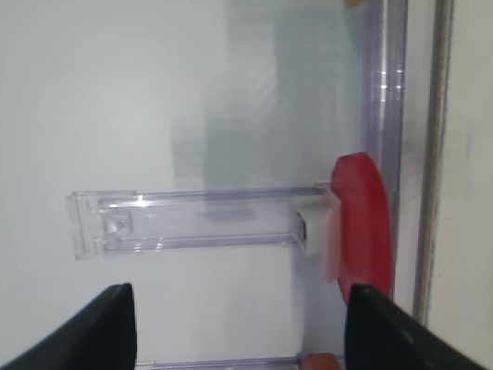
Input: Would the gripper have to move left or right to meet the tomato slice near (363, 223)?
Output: right
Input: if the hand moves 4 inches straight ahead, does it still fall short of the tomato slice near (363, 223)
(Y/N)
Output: N
